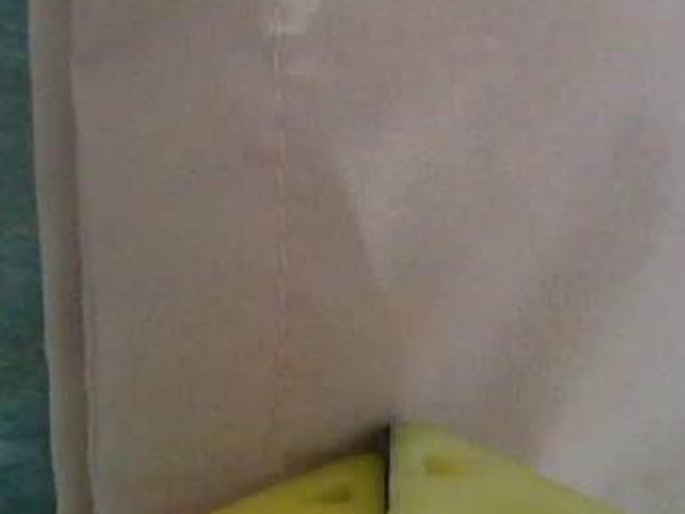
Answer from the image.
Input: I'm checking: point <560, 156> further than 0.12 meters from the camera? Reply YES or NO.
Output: NO
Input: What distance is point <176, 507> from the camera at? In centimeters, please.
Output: 8.6
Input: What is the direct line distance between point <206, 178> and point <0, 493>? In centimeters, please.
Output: 3.7
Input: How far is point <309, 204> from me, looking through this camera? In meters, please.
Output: 0.082
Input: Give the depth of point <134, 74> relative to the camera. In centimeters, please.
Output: 7.6
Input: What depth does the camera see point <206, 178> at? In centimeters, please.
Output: 8.0
